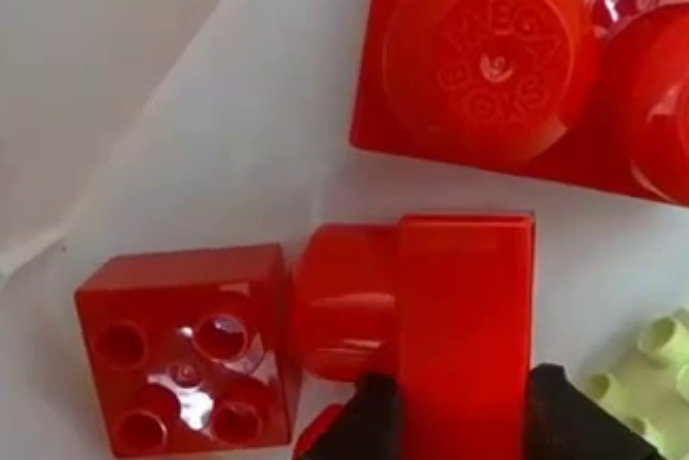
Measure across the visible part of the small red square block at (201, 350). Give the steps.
Actual span: about 3.2 cm
Opposite edges: (89, 360), (284, 344)
Span in pixels = sqrt((284 - 89)^2 + (360 - 344)^2) = 196 px
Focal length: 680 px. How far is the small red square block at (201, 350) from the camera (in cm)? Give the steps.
Distance = focal length * actual span / span in pixels = 680 * 3.2 / 196 = 11.1 cm
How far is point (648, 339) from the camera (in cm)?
13.1
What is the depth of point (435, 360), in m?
0.10
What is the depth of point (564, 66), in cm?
8.2
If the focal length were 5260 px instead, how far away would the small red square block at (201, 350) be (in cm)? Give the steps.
Distance = focal length * actual span / span in pixels = 5260 * 3.2 / 196 = 85.9 cm
